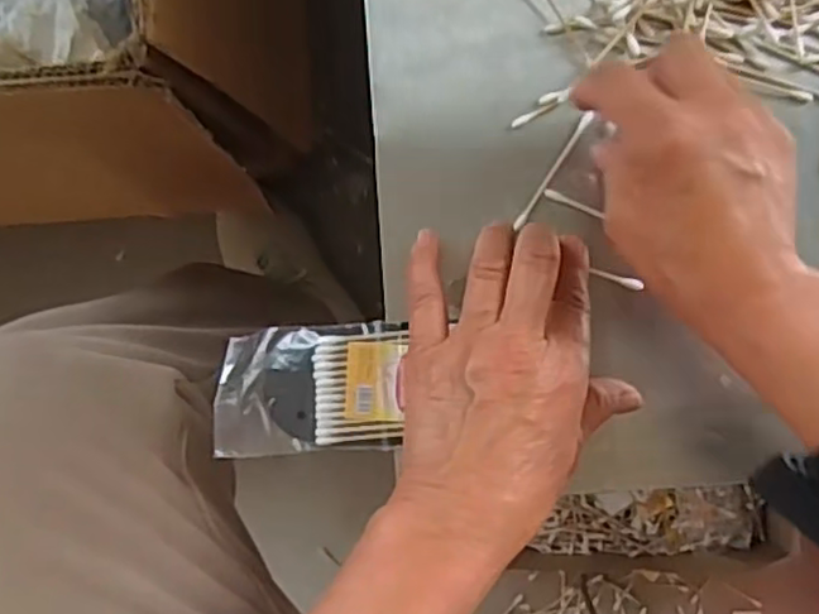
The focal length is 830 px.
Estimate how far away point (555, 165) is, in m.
0.417
